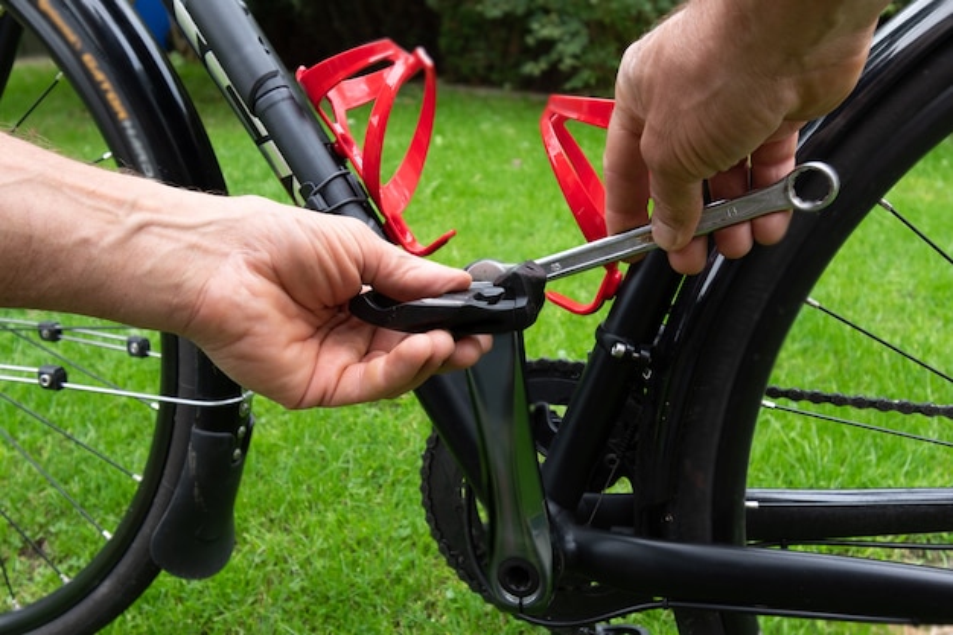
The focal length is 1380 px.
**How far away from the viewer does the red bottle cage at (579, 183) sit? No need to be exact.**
Approx. 87 cm.

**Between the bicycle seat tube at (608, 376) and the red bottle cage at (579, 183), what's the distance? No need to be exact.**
Approx. 12 cm.

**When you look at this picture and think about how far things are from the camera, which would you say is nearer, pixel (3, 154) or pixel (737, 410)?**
Pixel (3, 154).

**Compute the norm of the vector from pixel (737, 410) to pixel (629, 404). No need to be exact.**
Approx. 8 cm.

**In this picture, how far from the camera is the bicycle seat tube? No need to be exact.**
Approx. 89 cm.

